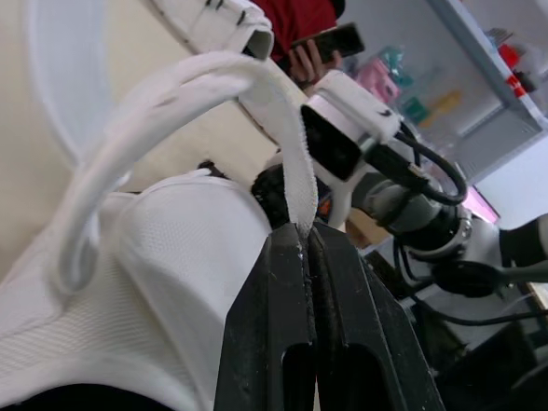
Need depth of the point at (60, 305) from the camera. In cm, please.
9.0 cm.
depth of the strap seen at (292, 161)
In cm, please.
9.1 cm.
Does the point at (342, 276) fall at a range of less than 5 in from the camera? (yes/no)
Yes.
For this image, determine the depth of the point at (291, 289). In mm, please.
66 mm.
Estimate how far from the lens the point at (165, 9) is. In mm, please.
396 mm.
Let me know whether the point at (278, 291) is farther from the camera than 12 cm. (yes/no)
No.
